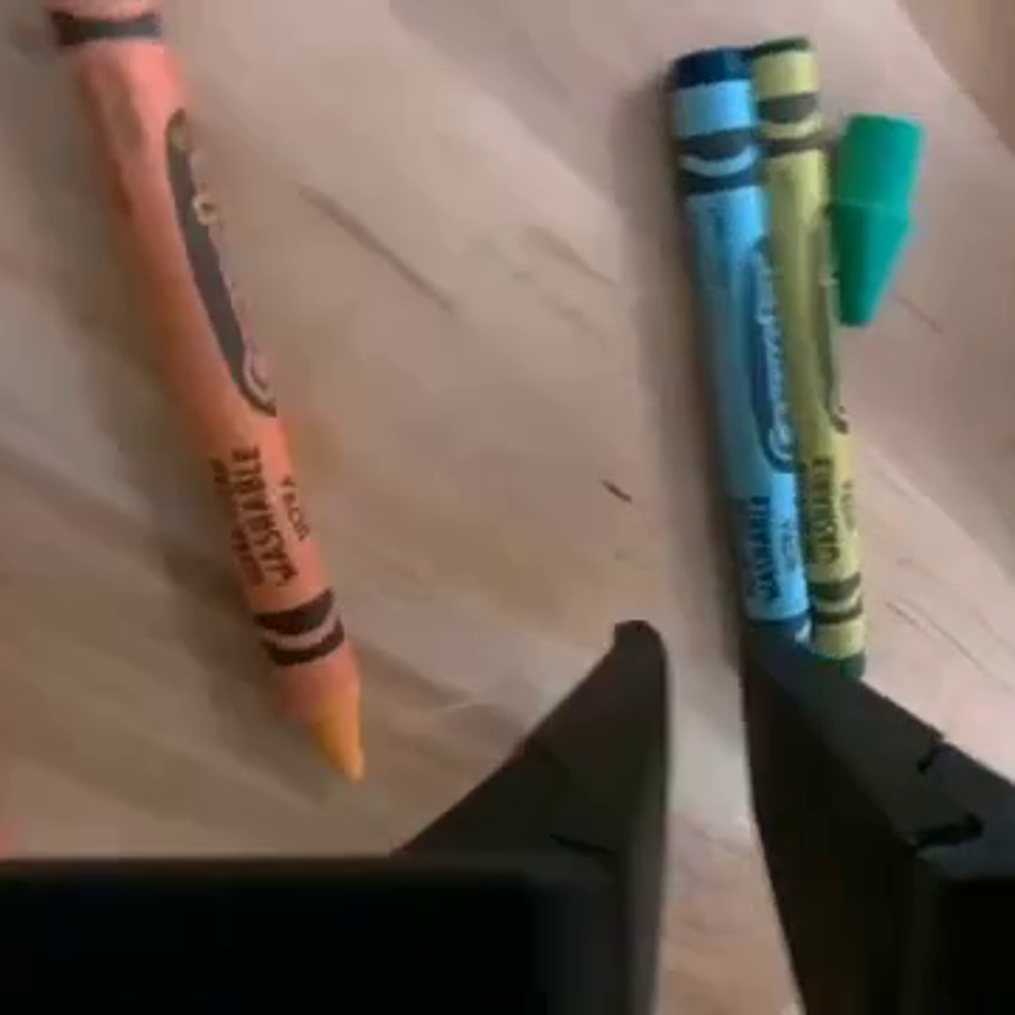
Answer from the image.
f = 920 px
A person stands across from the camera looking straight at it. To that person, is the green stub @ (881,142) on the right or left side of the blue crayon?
Left
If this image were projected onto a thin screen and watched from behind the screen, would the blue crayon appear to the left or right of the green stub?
Right
